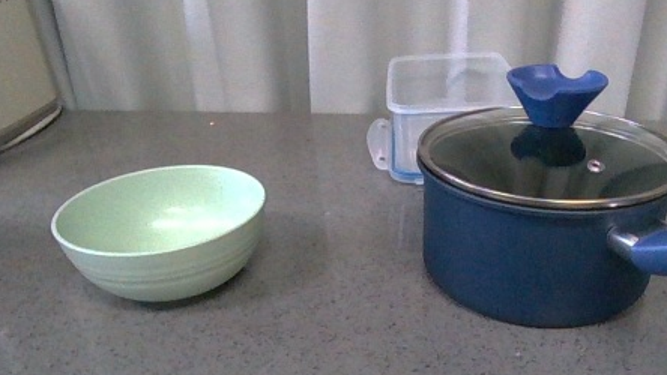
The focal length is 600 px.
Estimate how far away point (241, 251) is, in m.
0.386
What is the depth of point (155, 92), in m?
0.788
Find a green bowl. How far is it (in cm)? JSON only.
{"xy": [164, 233], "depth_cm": 45.2}
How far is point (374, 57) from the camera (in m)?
0.732
